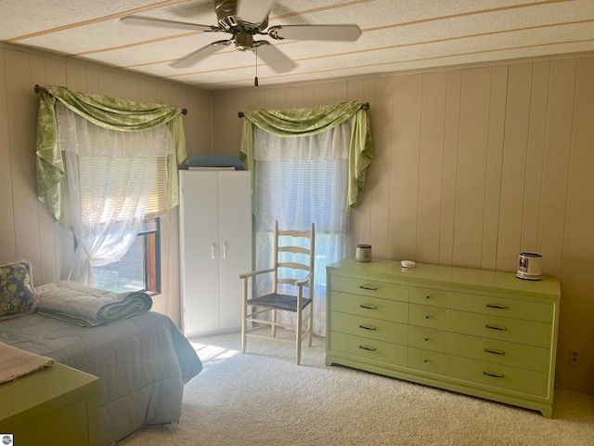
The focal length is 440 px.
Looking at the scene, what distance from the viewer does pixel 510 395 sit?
2934mm

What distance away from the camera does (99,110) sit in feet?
11.2

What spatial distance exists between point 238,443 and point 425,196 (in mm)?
2289

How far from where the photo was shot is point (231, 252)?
13.7 ft

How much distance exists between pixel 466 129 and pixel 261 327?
99.5 inches

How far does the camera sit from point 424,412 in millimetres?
2904

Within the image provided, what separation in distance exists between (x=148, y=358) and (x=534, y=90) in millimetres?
3171

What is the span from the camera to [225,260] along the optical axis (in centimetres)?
416

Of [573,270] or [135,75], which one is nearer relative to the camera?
[573,270]

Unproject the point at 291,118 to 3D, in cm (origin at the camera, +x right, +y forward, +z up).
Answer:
(-5, 407, 96)

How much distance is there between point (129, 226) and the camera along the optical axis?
146 inches

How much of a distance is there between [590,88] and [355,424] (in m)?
2.72

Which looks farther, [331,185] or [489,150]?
[331,185]

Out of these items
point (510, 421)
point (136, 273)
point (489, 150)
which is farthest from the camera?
point (136, 273)

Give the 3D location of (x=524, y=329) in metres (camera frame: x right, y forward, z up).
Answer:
(1.46, 2.85, -0.68)

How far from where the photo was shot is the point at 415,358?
323cm

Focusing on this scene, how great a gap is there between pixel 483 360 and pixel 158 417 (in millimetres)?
2139

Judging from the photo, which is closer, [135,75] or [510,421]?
[510,421]

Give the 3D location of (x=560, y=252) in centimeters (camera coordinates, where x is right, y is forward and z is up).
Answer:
(187, 316, -21)

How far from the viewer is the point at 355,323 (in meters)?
3.44

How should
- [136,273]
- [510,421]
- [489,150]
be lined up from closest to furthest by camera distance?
1. [510,421]
2. [489,150]
3. [136,273]

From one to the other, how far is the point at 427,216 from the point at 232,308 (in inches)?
78.4

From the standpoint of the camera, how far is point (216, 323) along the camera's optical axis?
4.18m
